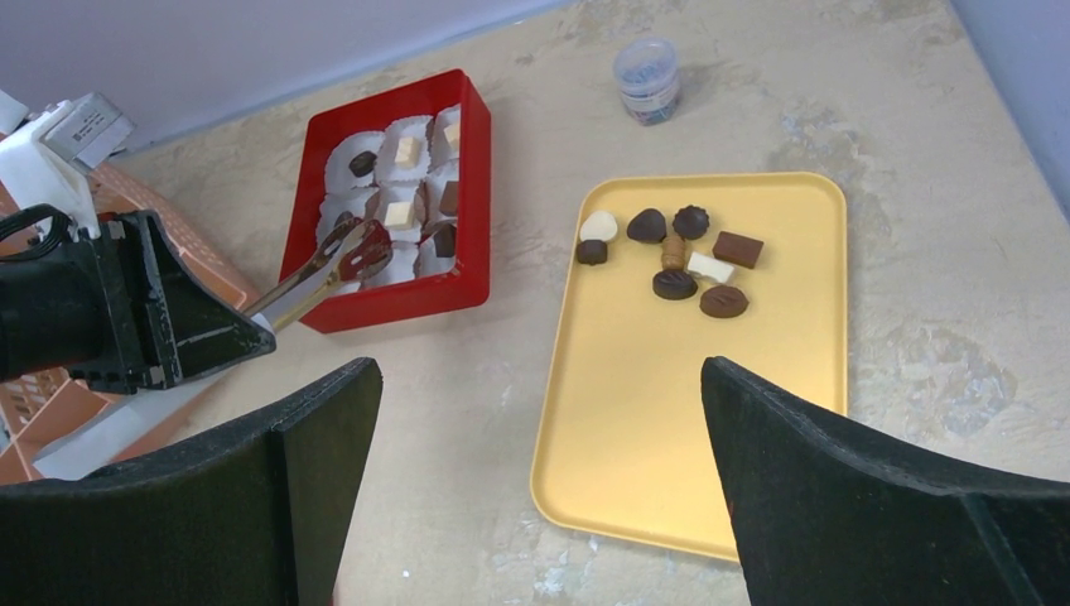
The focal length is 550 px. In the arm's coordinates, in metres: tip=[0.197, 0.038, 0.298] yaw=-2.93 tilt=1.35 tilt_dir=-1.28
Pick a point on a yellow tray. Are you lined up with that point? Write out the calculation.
Yellow tray: pixel (626, 482)
Going straight down, the gripper lands at: (672, 495)
Gap right in the picture ≈ -0.034 m
Gap up in the picture ≈ 0.010 m
Picture right, in the arm's axes = (cos(yaw), sin(yaw)) = (cos(-2.93), sin(-2.93)) = (-0.978, -0.210)
Picture up, in the arm's axes = (-sin(yaw), cos(yaw)) = (0.210, -0.978)
Move = gap right × picture right + gap up × picture up = -0.034 × (-0.978, -0.210) + 0.010 × (0.210, -0.978) = (0.035, -0.003) m
Target = tip + move = (0.197, 0.038) + (0.035, -0.003) = (0.232, 0.035) m
Length of the move = √(0.035² + (-0.003)²) = 0.035 m
Lined up (within 0.02 m)? 0.035 ≥ 0.02, so no
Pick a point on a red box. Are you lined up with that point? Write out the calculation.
Red box: pixel (451, 291)
Going straight down, the gripper lands at: (672, 495)
Gap right in the picture ≈ -0.173 m
Gap up in the picture ≈ 0.177 m
Picture right, in the arm's axes = (cos(yaw), sin(yaw)) = (cos(-2.93), sin(-2.93)) = (-0.978, -0.210)
Picture up, in the arm's axes = (-sin(yaw), cos(yaw)) = (0.210, -0.978)
Move = gap right × picture right + gap up × picture up = -0.173 × (-0.978, -0.210) + 0.177 × (0.210, -0.978) = (0.206, -0.137) m
Target = tip + move = (0.197, 0.038) + (0.206, -0.137) = (0.403, -0.099) m
Length of the move = √(0.206² + (-0.137)²) = 0.247 m
Lined up (within 0.02 m)? 0.247 ≥ 0.02, so no
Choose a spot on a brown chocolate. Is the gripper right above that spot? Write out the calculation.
Brown chocolate: pixel (737, 249)
Going straight down, the gripper lands at: (672, 495)
Gap right in the picture ≈ 0.072 m
Gap up in the picture ≈ 0.183 m
Picture right, in the arm's axes = (cos(yaw), sin(yaw)) = (cos(-2.93), sin(-2.93)) = (-0.978, -0.210)
Picture up, in the arm's axes = (-sin(yaw), cos(yaw)) = (0.210, -0.978)
Move = gap right × picture right + gap up × picture up = 0.072 × (-0.978, -0.210) + 0.183 × (0.210, -0.978) = (-0.032, -0.194) m
Target = tip + move = (0.197, 0.038) + (-0.032, -0.194) = (0.165, -0.156) m
Length of the move = √((-0.032)² + (-0.194)²) = 0.197 m
Lined up (within 0.02 m)? 0.197 ≥ 0.02, so no
